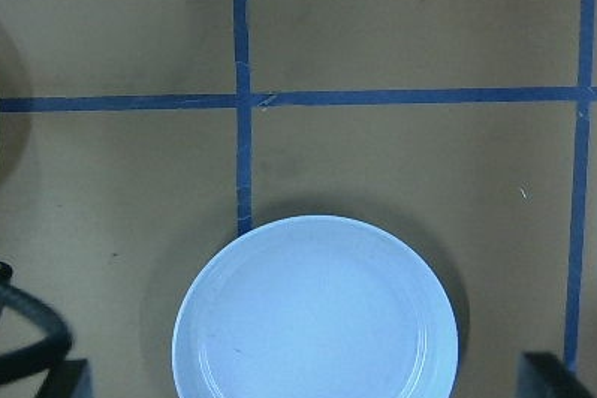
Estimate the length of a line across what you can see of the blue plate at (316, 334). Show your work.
True size ≈ 20.3 cm
Edge pixels: (172, 347), (457, 347)
Size in pixels = 457 - 172 = 285 px
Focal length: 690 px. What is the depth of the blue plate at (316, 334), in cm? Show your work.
Distance from the camera = focal length · true size / size in pixels = 690 · 20.3 / 285 = 49.1 cm
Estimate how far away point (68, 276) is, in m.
0.506
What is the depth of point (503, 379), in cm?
51.8
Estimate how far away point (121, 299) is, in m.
0.508
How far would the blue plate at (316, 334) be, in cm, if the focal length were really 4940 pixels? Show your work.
Distance from the camera = focal length · true size / size in pixels = 4940 · 20.3 / 285 = 351.9 cm
